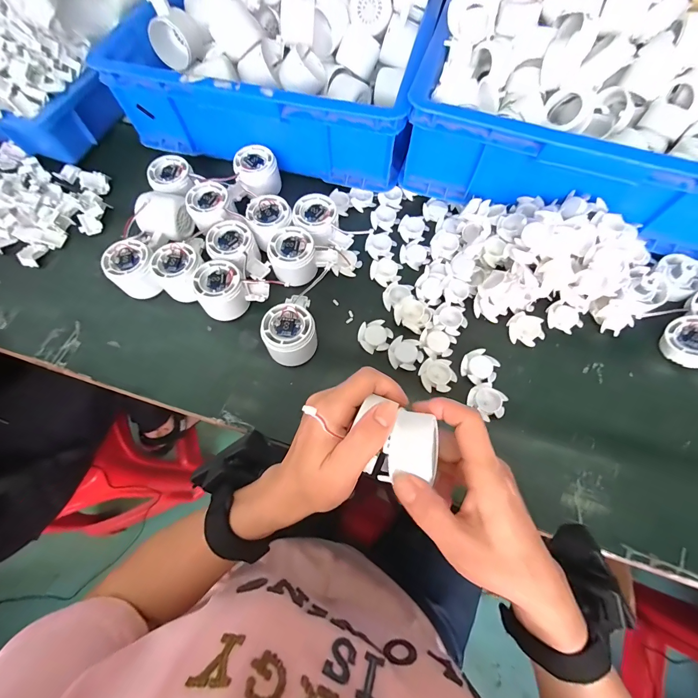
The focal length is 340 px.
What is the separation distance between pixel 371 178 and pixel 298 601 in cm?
50.6

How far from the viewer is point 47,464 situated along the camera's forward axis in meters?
0.52

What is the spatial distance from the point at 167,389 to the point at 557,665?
0.42m

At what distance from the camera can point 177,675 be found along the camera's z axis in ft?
0.58

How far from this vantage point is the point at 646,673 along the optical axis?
734 millimetres

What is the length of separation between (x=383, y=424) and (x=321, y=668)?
14.3 cm

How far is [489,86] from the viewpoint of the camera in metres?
0.42

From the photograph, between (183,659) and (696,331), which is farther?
(696,331)

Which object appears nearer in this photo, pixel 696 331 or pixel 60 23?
pixel 696 331

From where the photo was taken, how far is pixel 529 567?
0.21 metres

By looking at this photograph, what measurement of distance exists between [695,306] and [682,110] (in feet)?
0.78

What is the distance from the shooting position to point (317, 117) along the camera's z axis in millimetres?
422

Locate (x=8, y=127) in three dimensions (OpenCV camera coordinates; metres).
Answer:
(-0.474, -0.309, 0.470)

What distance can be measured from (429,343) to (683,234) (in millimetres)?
340

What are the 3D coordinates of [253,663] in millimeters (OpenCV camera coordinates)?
(-52, 170, 183)

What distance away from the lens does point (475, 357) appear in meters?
0.39

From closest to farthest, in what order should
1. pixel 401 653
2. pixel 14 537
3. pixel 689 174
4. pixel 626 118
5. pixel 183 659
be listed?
1. pixel 183 659
2. pixel 401 653
3. pixel 689 174
4. pixel 626 118
5. pixel 14 537

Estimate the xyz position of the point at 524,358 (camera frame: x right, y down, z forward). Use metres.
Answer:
(0.208, 0.012, 0.400)

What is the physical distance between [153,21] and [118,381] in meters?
0.50

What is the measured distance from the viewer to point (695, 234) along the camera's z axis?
0.41 meters

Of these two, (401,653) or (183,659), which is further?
(401,653)

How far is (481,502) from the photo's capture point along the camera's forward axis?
0.21 meters

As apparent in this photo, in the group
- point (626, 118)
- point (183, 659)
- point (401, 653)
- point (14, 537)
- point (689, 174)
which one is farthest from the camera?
point (14, 537)
